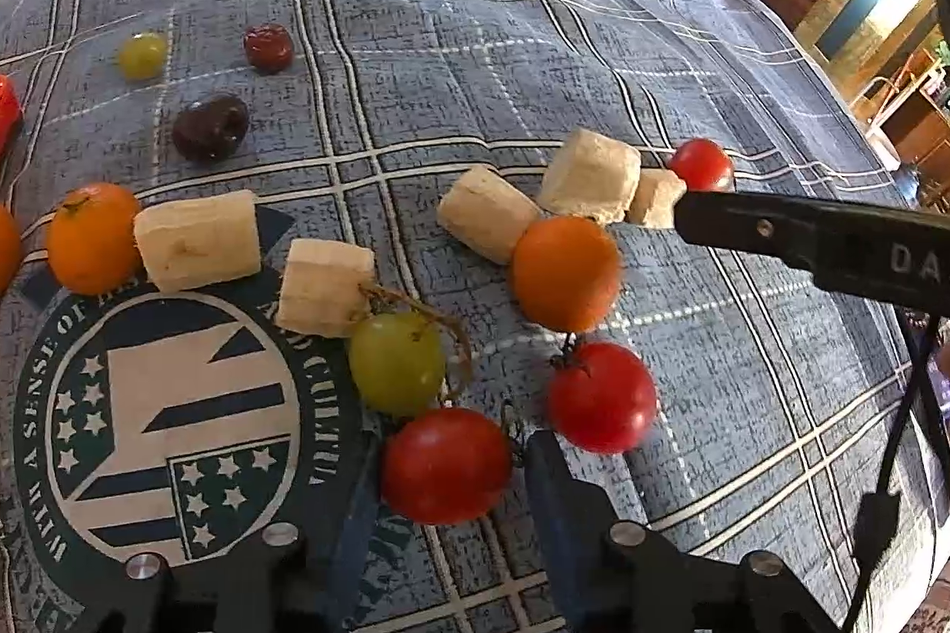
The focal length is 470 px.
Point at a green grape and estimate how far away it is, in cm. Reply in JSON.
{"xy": [397, 361], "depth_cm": 11.6}
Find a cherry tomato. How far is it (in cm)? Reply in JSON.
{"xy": [448, 461], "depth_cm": 10.6}
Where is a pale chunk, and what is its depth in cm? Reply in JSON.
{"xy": [593, 173], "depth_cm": 15.6}
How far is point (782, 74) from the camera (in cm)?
32.7
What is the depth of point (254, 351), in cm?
13.0
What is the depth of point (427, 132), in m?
0.179
